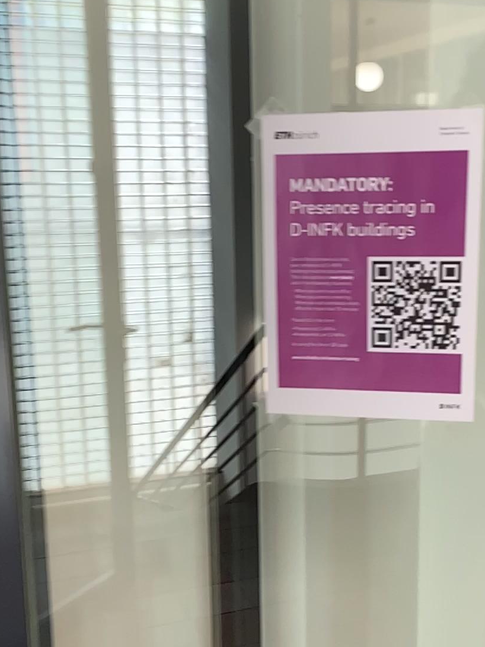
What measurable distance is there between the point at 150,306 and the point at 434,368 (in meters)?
0.82

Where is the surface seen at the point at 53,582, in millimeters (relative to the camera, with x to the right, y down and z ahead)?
(-406, 554, 2020)

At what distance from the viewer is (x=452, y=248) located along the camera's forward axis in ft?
2.93

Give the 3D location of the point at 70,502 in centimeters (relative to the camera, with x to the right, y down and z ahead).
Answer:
(-36, 37, 198)

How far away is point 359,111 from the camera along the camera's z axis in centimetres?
138

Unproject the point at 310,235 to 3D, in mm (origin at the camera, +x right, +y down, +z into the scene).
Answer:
(66, -85, 923)

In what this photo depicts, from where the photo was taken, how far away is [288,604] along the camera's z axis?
144 cm

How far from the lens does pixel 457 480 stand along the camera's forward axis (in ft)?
5.02

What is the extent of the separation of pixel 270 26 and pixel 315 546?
0.77 metres

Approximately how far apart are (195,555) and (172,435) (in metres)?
0.22

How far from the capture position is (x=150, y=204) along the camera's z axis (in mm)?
1625

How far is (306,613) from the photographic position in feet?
4.78

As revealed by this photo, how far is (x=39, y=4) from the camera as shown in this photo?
1.83m

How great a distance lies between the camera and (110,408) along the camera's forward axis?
1.80m

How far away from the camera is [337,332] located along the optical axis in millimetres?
937

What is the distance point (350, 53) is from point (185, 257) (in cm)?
41
